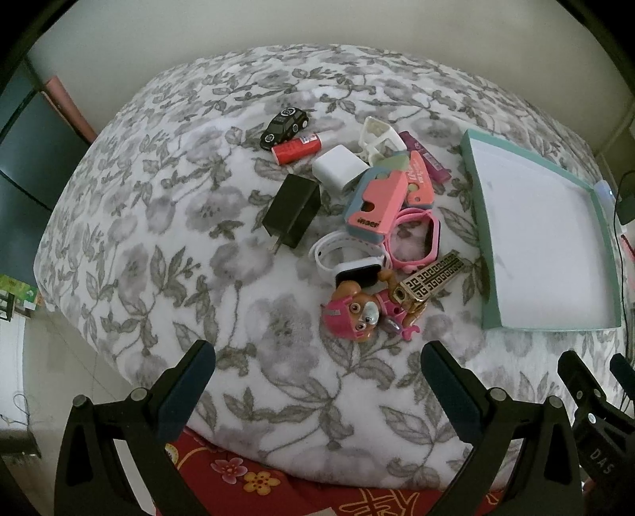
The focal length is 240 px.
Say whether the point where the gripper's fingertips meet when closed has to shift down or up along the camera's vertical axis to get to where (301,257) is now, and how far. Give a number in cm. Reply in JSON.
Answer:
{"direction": "up", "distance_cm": 4.9}

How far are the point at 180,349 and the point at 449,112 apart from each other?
45.3 centimetres

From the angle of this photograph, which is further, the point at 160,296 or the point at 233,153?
the point at 233,153

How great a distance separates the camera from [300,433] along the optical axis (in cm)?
17.1

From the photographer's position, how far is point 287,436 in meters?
0.17

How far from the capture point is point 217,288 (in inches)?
8.50

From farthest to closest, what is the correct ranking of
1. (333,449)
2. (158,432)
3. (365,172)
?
(365,172) > (333,449) > (158,432)

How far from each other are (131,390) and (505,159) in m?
0.55

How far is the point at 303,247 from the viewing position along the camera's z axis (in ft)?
0.72

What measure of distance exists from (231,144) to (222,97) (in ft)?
0.51

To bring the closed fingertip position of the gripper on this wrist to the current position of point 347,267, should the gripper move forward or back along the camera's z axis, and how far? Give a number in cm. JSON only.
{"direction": "forward", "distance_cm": 5.0}

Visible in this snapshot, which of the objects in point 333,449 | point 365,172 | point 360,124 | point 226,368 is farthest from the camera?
point 360,124

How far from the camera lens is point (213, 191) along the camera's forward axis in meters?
0.25

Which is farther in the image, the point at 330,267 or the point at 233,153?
the point at 233,153

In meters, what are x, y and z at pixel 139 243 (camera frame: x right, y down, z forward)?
(-0.219, -0.036, 0.243)

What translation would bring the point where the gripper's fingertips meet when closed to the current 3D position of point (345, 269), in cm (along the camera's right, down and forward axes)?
(2.2, -3.7, 5.0)

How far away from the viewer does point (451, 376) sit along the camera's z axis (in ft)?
0.25

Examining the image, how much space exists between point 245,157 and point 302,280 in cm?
17.0

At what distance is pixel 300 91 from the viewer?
0.28 m

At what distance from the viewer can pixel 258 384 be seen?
18.7 centimetres

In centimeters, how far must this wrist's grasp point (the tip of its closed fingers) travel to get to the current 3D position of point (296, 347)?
7.1

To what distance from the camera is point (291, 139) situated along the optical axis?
0.855 feet

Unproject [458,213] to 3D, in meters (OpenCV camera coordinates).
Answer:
(0.147, -0.061, 0.217)

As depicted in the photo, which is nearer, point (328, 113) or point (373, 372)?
point (373, 372)

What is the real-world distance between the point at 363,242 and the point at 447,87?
356 millimetres

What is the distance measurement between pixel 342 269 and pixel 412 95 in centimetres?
31.0

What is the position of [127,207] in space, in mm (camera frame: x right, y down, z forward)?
(-272, -94, 266)
